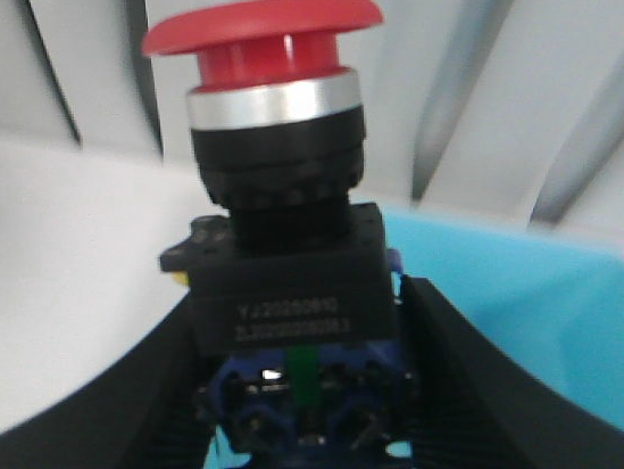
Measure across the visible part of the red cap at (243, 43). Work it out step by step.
Real size ≈ 3.1 cm
Edges: (171, 54), (367, 27)
Apparent size = √((367 - 171)² + (54 - 27)²) = 198 px
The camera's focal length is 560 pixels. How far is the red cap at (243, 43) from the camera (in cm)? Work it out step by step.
Depth = focal length · real size / apparent size = 560 · 3.1 / 198 = 8.8 cm
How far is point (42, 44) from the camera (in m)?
0.460
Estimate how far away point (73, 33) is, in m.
0.417
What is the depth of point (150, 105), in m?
0.490
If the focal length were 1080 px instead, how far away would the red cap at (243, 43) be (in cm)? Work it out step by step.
Depth = focal length · real size / apparent size = 1080 · 3.1 / 198 = 16.9 cm
